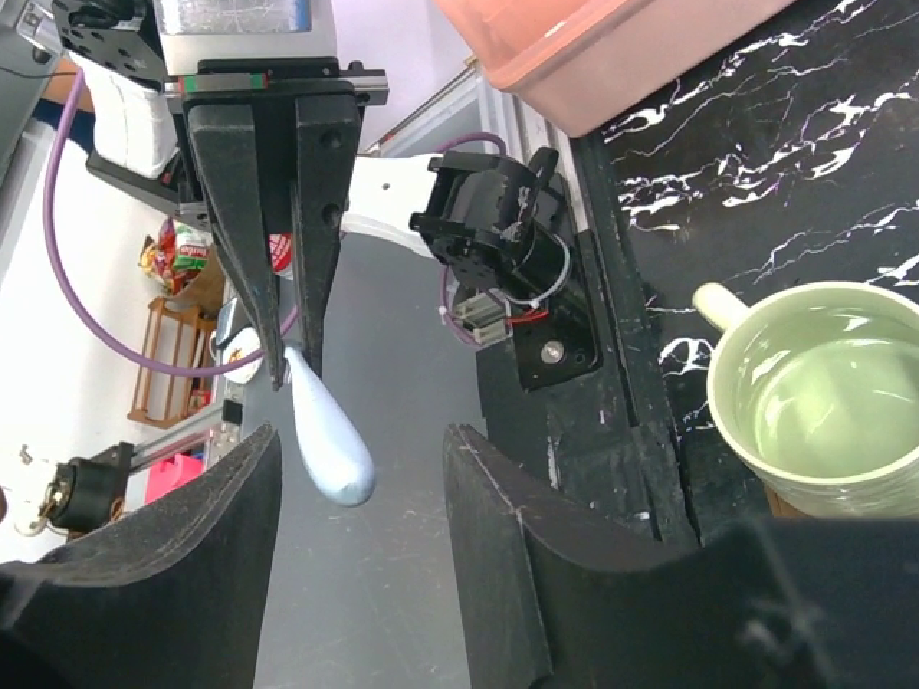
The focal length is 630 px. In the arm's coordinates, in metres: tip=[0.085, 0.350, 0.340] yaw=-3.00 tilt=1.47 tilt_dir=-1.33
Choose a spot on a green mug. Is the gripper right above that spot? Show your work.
Green mug: pixel (843, 386)
Going straight down, the gripper lands at: (339, 423)
Gap right in the picture ≈ 0.080 m
Gap up in the picture ≈ 0.089 m
Picture right, in the arm's axes = (cos(yaw), sin(yaw)) = (cos(-3.00), sin(-3.00)) = (-0.990, -0.141)
Picture up, in the arm's axes = (-sin(yaw), cos(yaw)) = (0.141, -0.990)
Move = gap right × picture right + gap up × picture up = 0.080 × (-0.990, -0.141) + 0.089 × (0.141, -0.990) = (-0.067, -0.099) m
Goal = tip + move = (0.085, 0.350) + (-0.067, -0.099) = (0.018, 0.251) m
Length of the move = √((-0.067)² + (-0.099)²) = 0.120 m
Lined up (within 0.02 m)? 0.120 ≥ 0.02, so no
